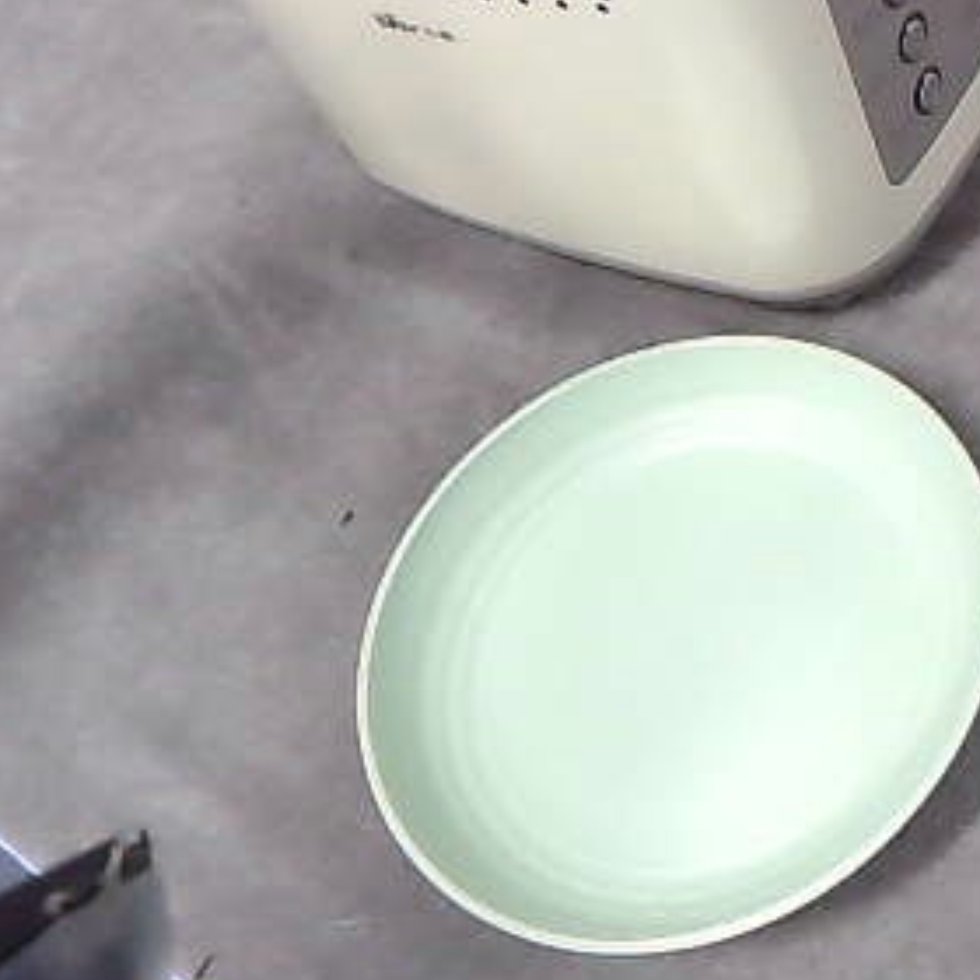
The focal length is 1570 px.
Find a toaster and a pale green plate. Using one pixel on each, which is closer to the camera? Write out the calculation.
Toaster: at (680, 19), depth ≈ 40.4 cm
Pale green plate: at (680, 649), depth ≈ 47.4 cm
Depths: 40.4 < 47.4
Answer: toaster
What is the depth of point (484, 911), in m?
0.429
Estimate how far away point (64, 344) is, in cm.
64.1
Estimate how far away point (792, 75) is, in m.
0.426
